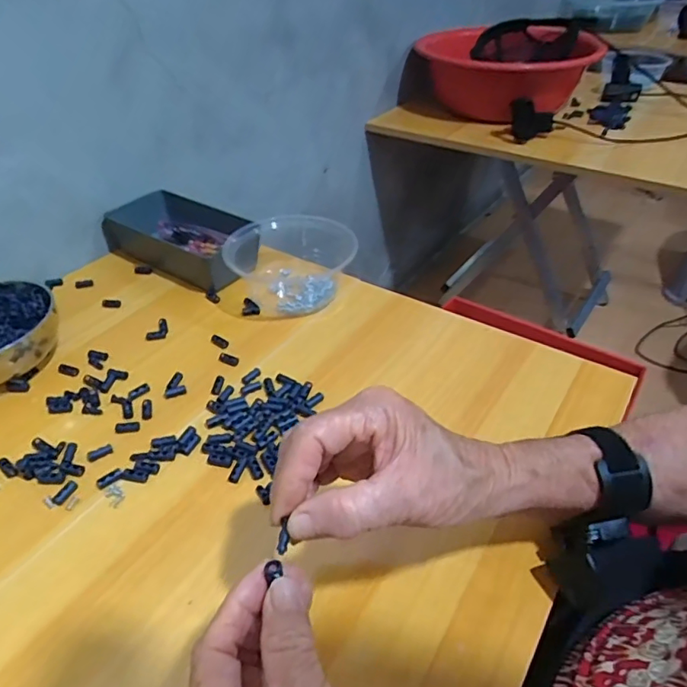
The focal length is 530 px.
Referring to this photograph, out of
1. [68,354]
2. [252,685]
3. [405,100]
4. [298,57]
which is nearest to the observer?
[252,685]

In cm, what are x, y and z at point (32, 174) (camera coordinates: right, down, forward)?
(-32.9, -17.9, 56.2)

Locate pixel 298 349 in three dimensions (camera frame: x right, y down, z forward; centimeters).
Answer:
(-4.3, 0.6, 51.2)

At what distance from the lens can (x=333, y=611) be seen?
32.5 centimetres

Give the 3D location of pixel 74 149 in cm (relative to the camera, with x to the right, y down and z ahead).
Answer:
(-30.3, -21.8, 59.7)

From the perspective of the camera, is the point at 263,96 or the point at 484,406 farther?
the point at 263,96

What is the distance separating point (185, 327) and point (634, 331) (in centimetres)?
114.4

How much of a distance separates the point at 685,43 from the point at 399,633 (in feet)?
5.63

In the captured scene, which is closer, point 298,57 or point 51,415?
point 51,415

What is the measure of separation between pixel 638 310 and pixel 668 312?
6.6cm

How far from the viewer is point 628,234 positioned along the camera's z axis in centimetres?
161.6

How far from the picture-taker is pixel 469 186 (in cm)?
142.9

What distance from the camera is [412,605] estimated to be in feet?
1.07

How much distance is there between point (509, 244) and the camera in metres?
1.33

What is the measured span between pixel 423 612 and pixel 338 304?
1.068 feet

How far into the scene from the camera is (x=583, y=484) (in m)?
0.30

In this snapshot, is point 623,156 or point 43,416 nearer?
point 43,416

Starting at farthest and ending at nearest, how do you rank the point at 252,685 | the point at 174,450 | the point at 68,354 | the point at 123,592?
the point at 68,354, the point at 174,450, the point at 123,592, the point at 252,685

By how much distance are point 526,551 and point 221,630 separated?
0.21 m

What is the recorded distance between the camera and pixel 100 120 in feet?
2.02

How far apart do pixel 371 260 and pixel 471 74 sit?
43.4 centimetres

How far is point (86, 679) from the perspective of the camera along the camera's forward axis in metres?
0.30

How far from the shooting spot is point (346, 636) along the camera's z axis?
12.39 inches
